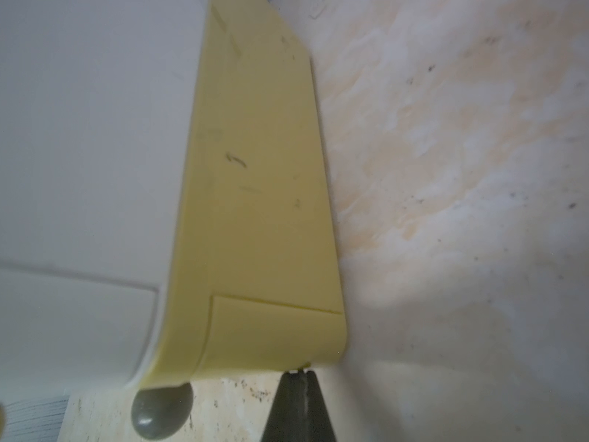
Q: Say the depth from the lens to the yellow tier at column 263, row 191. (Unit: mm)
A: 89 mm
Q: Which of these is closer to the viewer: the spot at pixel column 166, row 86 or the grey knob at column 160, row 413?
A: the spot at pixel column 166, row 86
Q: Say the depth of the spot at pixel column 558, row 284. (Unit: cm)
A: 6.4 cm
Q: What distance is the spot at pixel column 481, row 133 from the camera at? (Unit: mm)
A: 88 mm
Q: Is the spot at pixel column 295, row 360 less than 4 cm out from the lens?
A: no
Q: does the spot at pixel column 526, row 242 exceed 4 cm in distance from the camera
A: yes
